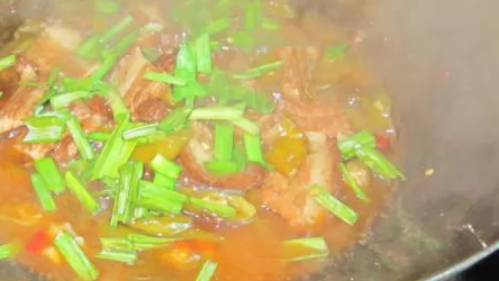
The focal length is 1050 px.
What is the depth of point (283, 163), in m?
0.475
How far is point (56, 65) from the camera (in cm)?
50.3
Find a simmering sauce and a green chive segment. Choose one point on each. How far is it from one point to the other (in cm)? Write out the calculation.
Simmering sauce: pixel (177, 147), depth ≈ 47.6 cm
Green chive segment: pixel (75, 256), depth ≈ 44.1 cm
Offset across the image ≈ 6.5 cm
Depth offset = 47.6 - 44.1 = 3.5 cm
Straight-line distance = sqrt(offset across the image^2 + depth offset^2) = sqrt(6.5^2 + 3.5^2) = 7.4 cm
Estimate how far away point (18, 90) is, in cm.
49.2
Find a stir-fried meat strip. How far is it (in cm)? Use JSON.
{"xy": [42, 65], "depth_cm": 50.0}
